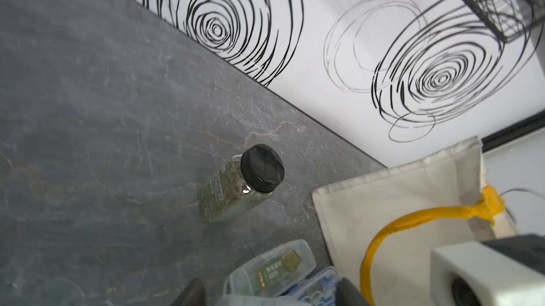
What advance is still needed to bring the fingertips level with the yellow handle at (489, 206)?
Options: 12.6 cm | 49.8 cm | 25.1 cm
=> 12.6 cm
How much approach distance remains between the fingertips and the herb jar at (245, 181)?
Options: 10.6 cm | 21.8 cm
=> 10.6 cm
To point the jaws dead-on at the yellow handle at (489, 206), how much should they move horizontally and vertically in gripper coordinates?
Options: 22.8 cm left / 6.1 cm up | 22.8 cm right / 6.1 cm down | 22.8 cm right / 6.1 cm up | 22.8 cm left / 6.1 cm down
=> 22.8 cm right / 6.1 cm down
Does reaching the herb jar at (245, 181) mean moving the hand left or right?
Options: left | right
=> left
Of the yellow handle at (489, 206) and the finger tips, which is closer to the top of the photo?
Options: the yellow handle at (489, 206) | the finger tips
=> the yellow handle at (489, 206)
